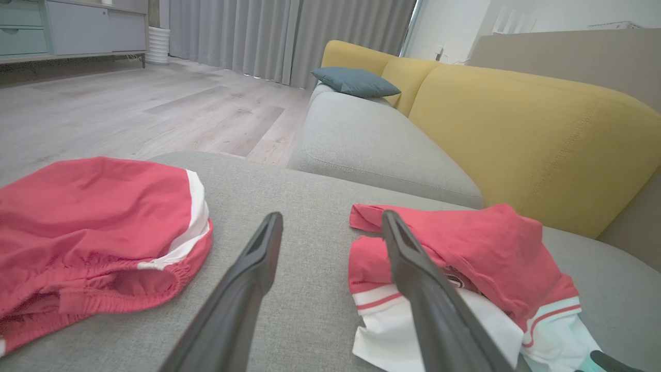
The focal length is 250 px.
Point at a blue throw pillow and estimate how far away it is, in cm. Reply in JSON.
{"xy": [355, 82], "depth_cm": 160.7}
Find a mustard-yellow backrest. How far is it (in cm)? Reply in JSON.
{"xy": [521, 139], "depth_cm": 67.5}
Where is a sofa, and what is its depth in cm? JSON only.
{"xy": [372, 149], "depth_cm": 71.6}
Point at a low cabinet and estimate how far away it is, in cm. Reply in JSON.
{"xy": [67, 28], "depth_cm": 154.7}
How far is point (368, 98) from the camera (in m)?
1.687
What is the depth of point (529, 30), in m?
1.486
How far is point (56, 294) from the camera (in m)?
0.172
